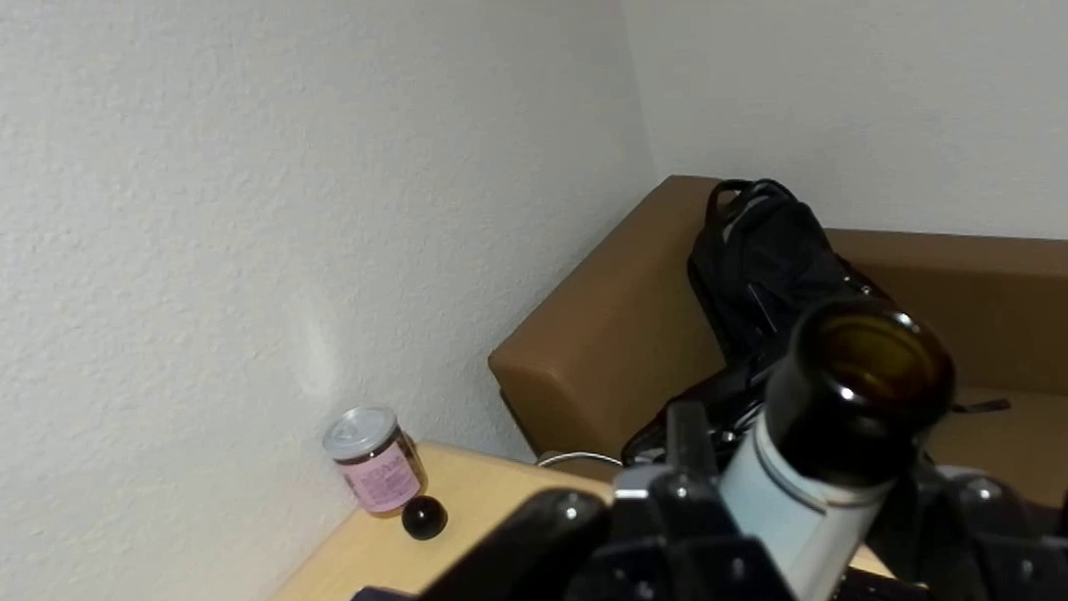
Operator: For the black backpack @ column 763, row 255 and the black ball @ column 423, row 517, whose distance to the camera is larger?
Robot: the black backpack
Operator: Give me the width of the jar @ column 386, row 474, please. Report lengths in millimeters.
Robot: 83 mm
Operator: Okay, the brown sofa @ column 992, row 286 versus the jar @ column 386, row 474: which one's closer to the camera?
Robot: the jar
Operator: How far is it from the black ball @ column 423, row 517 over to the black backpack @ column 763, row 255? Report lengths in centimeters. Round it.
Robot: 62 cm
